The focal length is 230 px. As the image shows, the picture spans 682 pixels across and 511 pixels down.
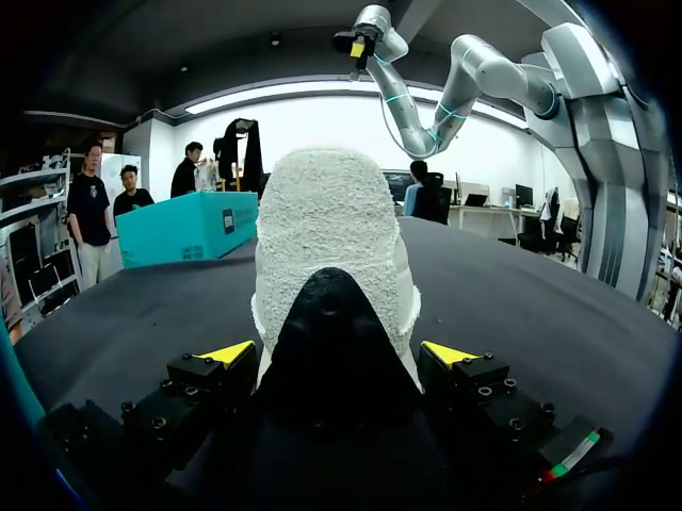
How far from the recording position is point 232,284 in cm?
27.1

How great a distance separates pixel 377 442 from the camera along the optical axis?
0.237 feet

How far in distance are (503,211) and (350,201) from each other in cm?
382.7

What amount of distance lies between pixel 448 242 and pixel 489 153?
12.994 feet

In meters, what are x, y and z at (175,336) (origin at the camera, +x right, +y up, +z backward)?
(-0.144, -0.067, -0.151)

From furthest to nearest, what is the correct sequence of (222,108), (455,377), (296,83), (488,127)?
(488,127)
(222,108)
(296,83)
(455,377)

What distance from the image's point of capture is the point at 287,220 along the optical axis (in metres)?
0.079

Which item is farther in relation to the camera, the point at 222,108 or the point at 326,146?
the point at 222,108

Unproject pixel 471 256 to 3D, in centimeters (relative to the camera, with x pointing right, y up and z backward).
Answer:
(23.2, 0.9, -34.7)

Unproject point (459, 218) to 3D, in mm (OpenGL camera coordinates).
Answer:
(1762, 619, -2924)

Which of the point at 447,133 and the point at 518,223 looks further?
the point at 518,223

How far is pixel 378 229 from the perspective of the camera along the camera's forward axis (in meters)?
0.080

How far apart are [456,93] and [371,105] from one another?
3.036 meters

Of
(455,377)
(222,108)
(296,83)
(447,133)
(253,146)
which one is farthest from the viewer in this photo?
(222,108)

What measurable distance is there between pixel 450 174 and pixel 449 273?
3.517 m

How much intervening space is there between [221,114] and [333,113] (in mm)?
1818

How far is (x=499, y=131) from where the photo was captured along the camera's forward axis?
288.8 centimetres

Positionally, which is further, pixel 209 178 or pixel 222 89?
pixel 209 178

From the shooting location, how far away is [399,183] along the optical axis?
294.7 cm

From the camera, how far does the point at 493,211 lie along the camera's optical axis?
9.093ft

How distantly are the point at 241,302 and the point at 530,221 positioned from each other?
406.7cm

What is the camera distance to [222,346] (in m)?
0.146

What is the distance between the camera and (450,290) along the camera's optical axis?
226 mm
